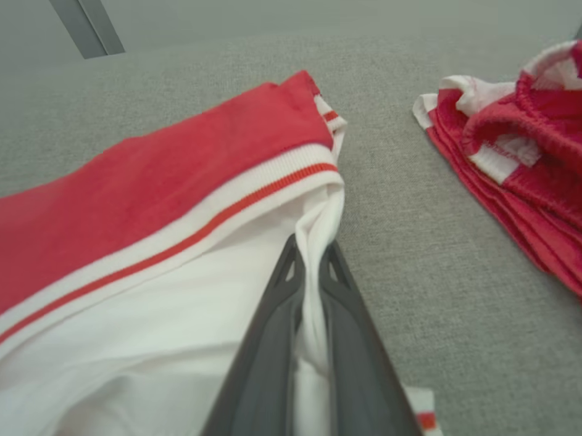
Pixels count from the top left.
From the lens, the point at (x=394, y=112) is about 19 cm away.
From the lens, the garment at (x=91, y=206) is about 14 cm away.
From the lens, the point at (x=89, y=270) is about 12 cm away.
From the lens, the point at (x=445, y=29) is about 27 cm away.
